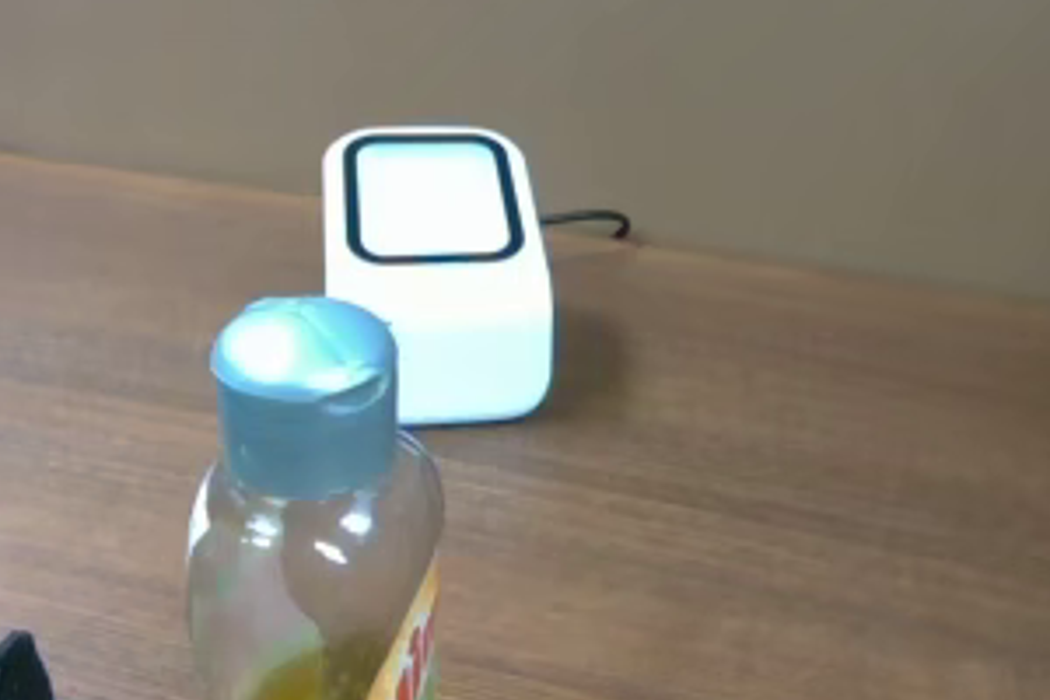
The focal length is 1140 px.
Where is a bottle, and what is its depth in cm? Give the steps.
Location: (316, 519)
Edge pixels: (190, 610), (432, 608)
Apparent span = sqrt((432 - 190)**2 + (610 - 608)**2) = 242 px
Physical span ~ 4.3 cm
Distance = focal length * physical span / apparent span = 1140 * 4.3 / 242 = 20.3 cm
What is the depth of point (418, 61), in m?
0.631
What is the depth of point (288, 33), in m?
0.641
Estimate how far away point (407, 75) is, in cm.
63.5
